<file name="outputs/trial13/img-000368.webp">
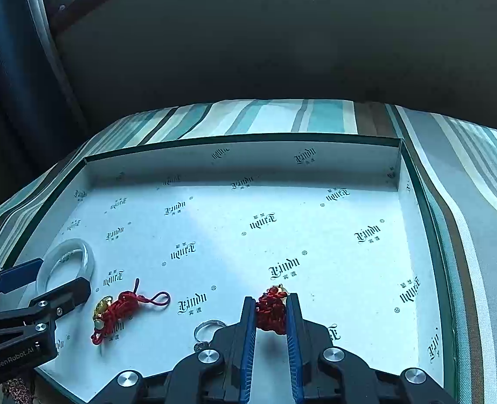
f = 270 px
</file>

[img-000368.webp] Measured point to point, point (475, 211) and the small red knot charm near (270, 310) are 19.0 cm apart.
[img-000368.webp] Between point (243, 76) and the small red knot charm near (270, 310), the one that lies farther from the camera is point (243, 76).
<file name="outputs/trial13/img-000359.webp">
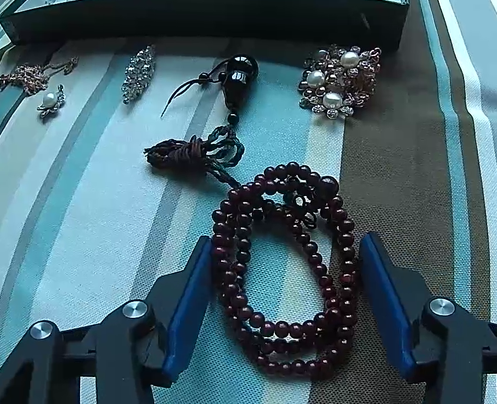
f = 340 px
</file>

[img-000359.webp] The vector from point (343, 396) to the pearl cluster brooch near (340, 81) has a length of 14.0 cm.
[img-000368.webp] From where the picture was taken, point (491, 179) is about 19.8 cm away.
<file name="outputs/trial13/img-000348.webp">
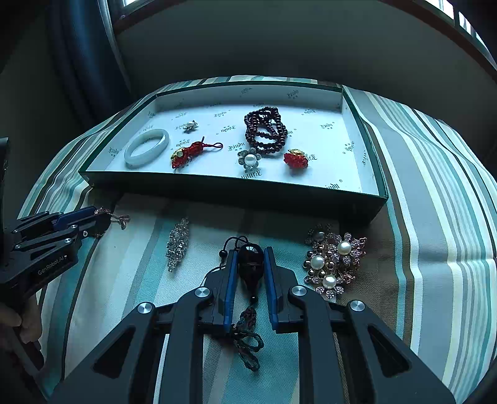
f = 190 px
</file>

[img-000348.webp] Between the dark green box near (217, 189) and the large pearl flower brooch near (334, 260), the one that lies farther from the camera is the dark green box.
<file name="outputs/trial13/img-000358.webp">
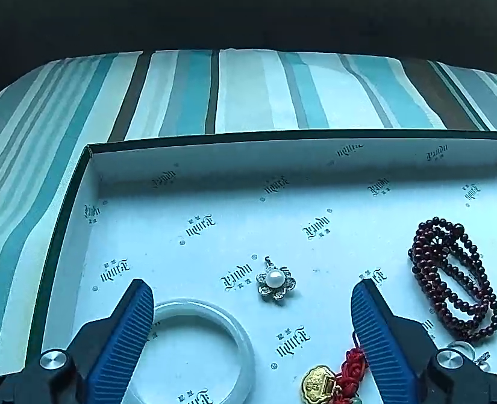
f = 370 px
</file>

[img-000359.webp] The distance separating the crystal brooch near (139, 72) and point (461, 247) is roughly 18.6 cm.
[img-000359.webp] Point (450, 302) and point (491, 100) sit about 13.8 cm from each other.
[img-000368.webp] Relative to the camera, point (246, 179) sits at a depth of 22.5 cm.
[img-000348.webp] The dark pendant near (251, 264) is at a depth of 11.1 cm.
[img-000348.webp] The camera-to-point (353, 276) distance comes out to 10.8 cm.
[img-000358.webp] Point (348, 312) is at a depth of 19.2 cm.
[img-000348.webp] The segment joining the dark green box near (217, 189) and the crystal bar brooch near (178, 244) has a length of 5.1 cm.
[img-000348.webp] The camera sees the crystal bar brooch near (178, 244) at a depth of 13.3 cm.
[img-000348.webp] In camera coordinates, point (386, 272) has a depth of 10.9 cm.
